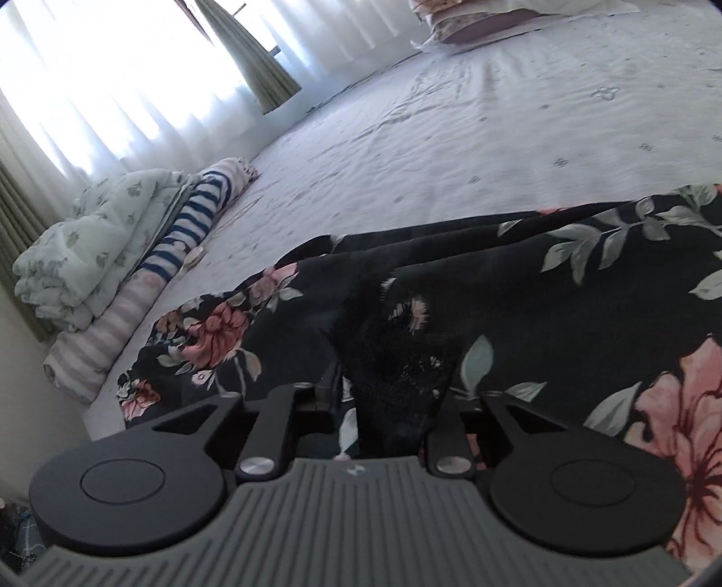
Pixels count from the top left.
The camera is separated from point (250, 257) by 47.6 cm.
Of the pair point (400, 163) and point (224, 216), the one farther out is point (224, 216).
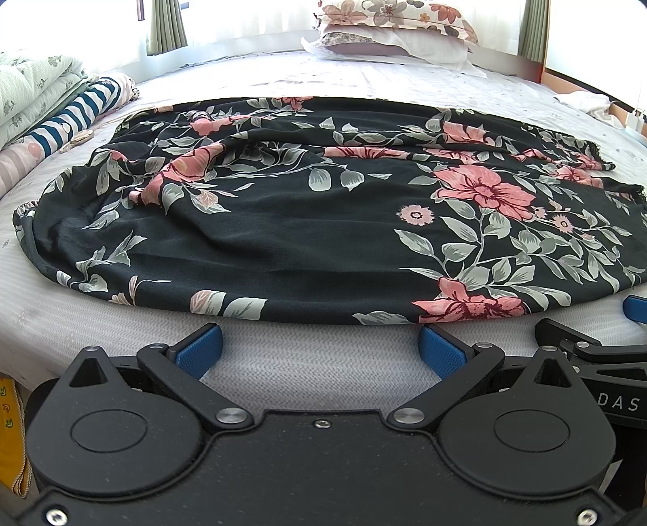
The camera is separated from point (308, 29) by 133.5 cm.
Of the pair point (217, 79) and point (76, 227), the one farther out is point (217, 79).
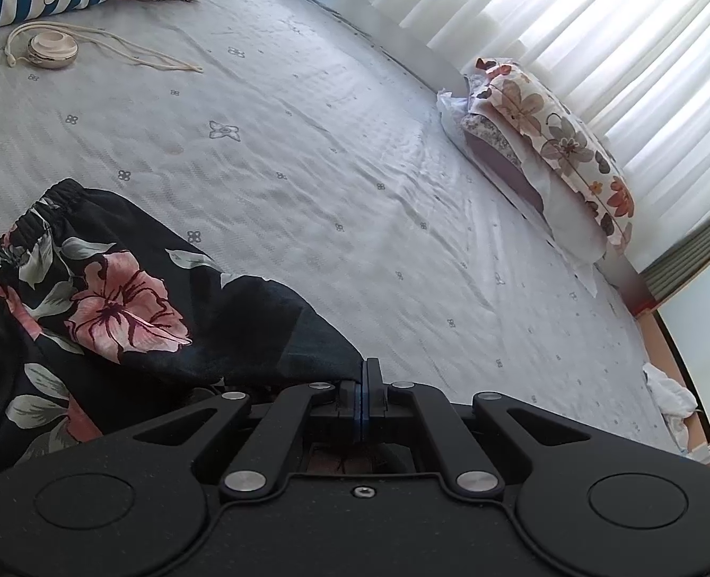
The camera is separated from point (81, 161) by 24.5 cm.
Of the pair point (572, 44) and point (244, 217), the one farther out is point (572, 44).
